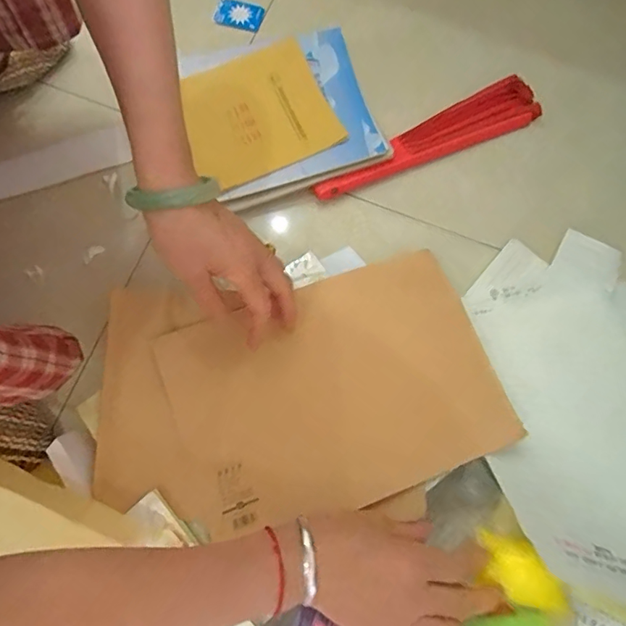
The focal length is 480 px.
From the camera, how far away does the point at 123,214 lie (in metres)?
0.521

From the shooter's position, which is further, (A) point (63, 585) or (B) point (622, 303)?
(B) point (622, 303)

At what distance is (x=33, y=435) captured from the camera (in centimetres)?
44.7

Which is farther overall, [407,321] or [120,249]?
[120,249]

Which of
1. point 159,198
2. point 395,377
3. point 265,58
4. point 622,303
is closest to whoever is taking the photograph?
point 159,198

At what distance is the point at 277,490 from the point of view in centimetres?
41.1

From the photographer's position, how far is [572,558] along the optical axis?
36.2 centimetres

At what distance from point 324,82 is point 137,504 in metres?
0.482

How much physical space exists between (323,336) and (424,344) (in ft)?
0.308

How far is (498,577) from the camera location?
36.7 centimetres

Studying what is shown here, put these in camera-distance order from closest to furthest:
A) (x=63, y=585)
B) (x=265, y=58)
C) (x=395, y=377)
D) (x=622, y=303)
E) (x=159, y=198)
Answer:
(x=63, y=585) → (x=159, y=198) → (x=395, y=377) → (x=622, y=303) → (x=265, y=58)

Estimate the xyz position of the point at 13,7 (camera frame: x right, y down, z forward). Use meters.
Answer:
(-0.255, -0.260, 0.407)

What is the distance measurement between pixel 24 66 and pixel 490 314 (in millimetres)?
582

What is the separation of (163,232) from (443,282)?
0.858 ft

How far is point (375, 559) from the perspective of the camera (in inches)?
12.80

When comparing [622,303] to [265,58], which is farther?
[265,58]

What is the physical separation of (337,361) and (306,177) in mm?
205

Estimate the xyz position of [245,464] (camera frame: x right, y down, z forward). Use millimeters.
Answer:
(-59, 132, 417)

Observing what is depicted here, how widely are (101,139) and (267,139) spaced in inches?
7.92

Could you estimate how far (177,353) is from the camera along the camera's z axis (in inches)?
17.04

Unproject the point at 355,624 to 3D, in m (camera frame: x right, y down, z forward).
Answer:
(0.030, 0.217, 0.335)

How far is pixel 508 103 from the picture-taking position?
21.57 inches

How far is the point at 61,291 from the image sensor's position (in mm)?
501
